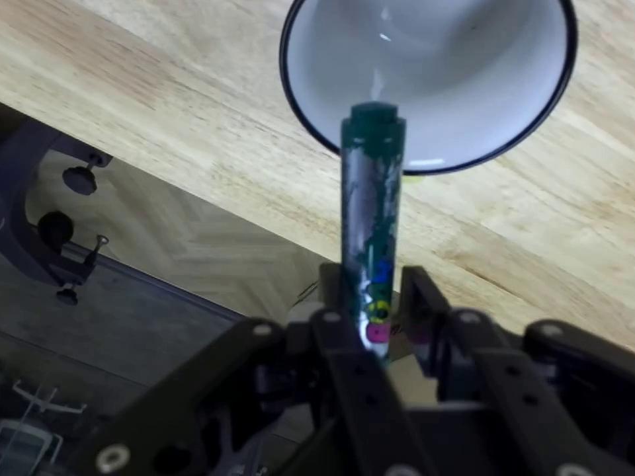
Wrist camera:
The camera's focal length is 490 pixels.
camera depth of the marker seen at (369, 185) (meters) ... 0.14
deeper of pixel (182, 285) and pixel (544, 198) ... pixel (182, 285)
more distant: pixel (164, 223) or pixel (114, 291) ... pixel (114, 291)
depth at pixel (625, 201) (meters) ... 0.31
lens-to-pixel (143, 353) distance (meters) ... 2.63
sensor-to-pixel (127, 258) distance (meters) ... 1.90
